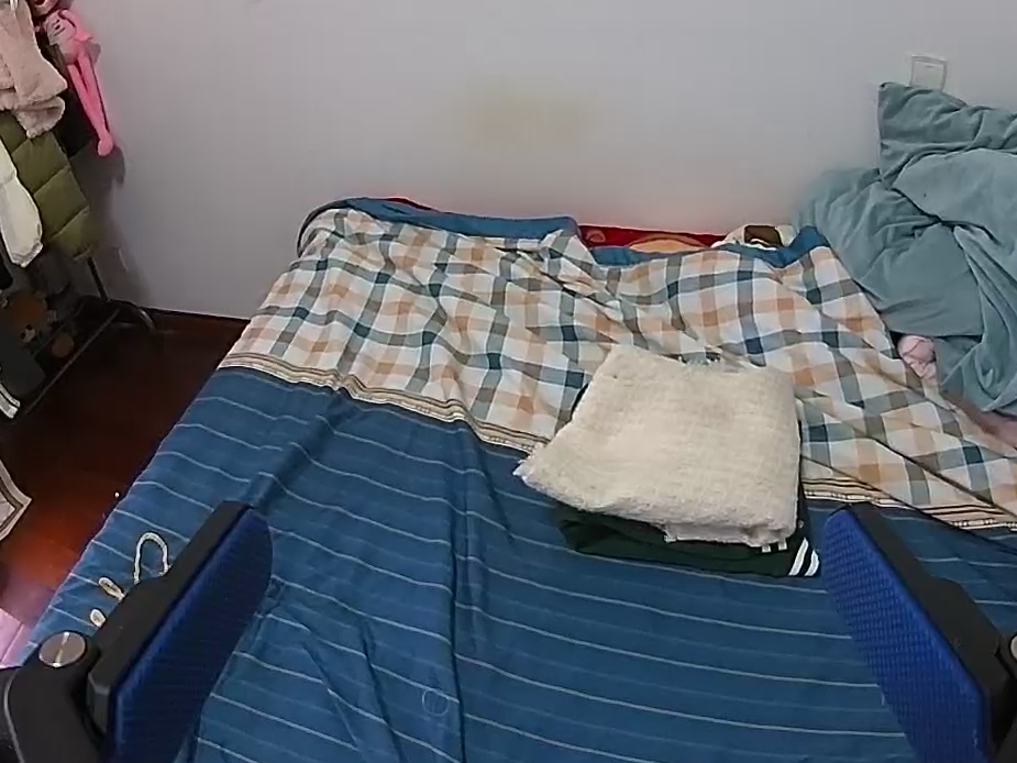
Input: Swinging the camera to the right, is the folded cream knit garment near (x=675, y=461) lost from view later or earlier than the middle of the current shot? Answer in JSON.
Output: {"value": "later"}
Input: Suppose the folded dark green garment near (x=704, y=555) gets flicked horizontally so it crosses the whole picture before leaving. Does it go right or left? Answer in JSON.
Output: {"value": "left"}
